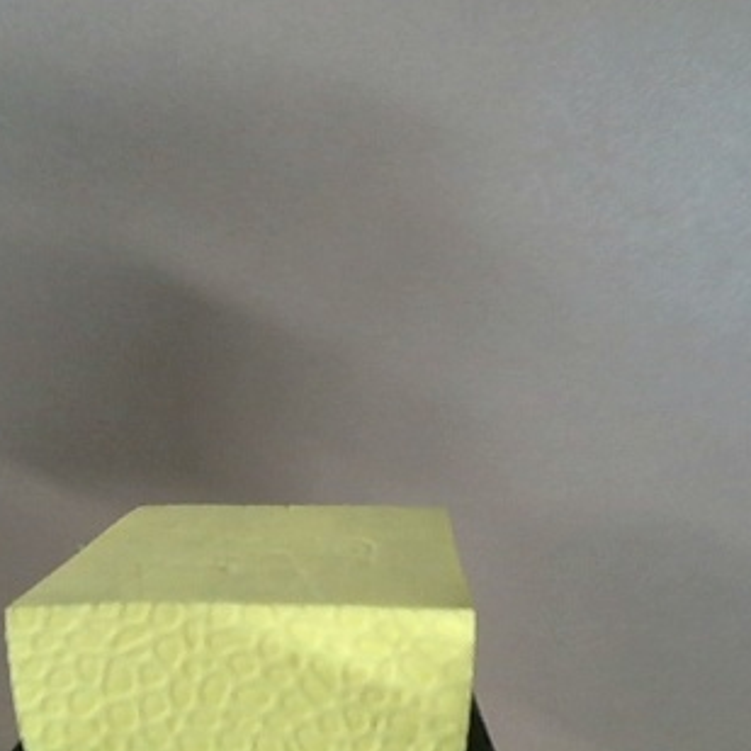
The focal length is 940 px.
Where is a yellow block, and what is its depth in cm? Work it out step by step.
Location: (244, 679)
Endpoints: (20, 725), (465, 725)
Size in pixels = 465 − 20 = 445 px
Physical size ≈ 5.9 cm
Distance = focal length × physical size ÷ size in pixels = 940 × 5.9 ÷ 445 = 12.5 cm
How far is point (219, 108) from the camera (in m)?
0.291
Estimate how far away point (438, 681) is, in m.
0.120
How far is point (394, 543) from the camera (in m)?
0.155
